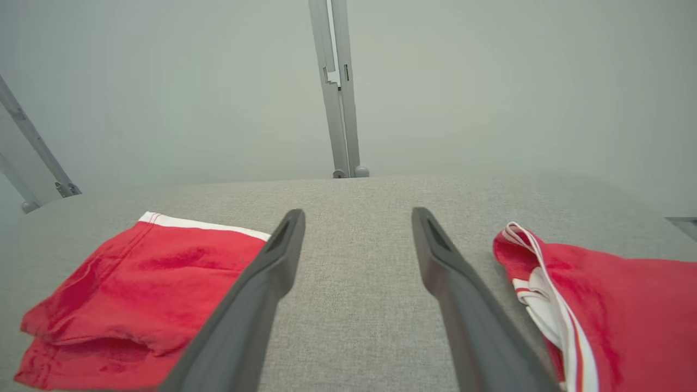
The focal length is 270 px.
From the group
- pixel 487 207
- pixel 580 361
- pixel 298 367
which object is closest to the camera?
pixel 580 361

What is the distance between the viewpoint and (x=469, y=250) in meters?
0.271

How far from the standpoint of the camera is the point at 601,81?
513 mm

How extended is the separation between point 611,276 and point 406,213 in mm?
191

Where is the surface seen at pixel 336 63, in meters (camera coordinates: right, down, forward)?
(-0.021, -0.277, 0.562)

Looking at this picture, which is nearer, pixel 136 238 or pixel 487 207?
pixel 136 238

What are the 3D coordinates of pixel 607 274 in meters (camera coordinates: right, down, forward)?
(0.195, 0.060, 0.191)

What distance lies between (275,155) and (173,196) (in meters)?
0.315

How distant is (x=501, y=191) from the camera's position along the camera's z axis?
1.169 feet

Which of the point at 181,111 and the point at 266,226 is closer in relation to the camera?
the point at 266,226

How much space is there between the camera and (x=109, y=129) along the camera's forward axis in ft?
2.285

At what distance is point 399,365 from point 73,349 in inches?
9.17

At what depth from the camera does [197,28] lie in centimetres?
54.3

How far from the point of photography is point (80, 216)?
15.88 inches

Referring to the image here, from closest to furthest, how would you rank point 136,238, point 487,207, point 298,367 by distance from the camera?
point 298,367 < point 136,238 < point 487,207

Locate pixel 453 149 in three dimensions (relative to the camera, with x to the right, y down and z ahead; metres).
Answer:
(0.256, -0.106, 0.638)

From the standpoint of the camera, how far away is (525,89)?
1.773 ft

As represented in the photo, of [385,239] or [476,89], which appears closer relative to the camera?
[385,239]

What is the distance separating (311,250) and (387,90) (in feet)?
1.405

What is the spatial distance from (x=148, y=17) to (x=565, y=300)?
2.630 feet

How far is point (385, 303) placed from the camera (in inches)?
9.09

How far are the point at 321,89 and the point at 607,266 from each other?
55.7 cm

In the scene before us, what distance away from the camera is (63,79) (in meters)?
0.623
